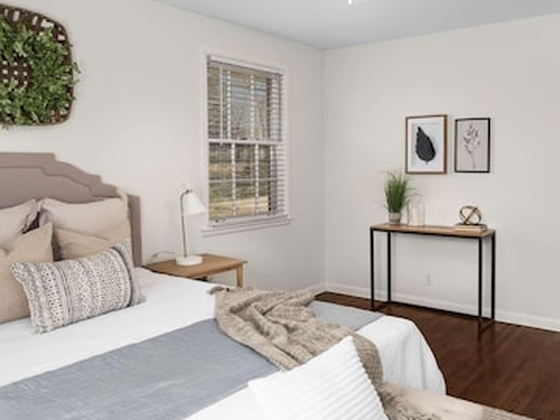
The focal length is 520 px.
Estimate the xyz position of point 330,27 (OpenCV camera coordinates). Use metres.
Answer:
(0.43, -1.54, 4.29)

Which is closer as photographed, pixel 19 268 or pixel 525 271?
pixel 19 268

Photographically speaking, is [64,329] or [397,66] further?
[397,66]

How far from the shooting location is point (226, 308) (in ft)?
8.04

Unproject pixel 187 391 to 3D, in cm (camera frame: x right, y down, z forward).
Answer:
(-29, 58, 176)

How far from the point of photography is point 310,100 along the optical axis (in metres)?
5.08

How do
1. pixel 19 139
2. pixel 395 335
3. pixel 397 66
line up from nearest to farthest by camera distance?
pixel 395 335, pixel 19 139, pixel 397 66

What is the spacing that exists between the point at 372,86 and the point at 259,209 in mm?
1592

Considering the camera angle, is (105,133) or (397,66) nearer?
(105,133)

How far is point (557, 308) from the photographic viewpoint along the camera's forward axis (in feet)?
13.1

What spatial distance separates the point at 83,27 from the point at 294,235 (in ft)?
8.41

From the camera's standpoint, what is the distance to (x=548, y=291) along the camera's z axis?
4036 mm

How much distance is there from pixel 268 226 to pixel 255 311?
229cm

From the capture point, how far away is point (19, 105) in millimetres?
2996

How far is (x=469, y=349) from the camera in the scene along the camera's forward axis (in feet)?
12.1

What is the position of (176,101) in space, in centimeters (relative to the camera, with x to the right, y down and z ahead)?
(-75, -80, 390)

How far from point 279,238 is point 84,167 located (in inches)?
77.0

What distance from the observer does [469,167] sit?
14.3ft

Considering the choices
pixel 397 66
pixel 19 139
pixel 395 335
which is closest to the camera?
pixel 395 335

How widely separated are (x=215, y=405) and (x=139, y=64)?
105 inches

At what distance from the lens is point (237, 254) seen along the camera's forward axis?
14.5 feet

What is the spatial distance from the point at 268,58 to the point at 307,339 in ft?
10.1

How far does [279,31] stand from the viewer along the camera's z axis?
176 inches
